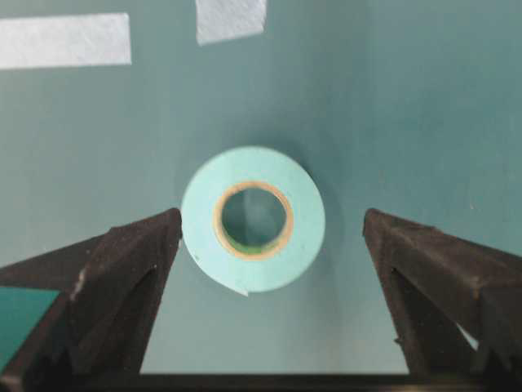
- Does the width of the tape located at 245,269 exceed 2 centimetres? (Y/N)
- Y
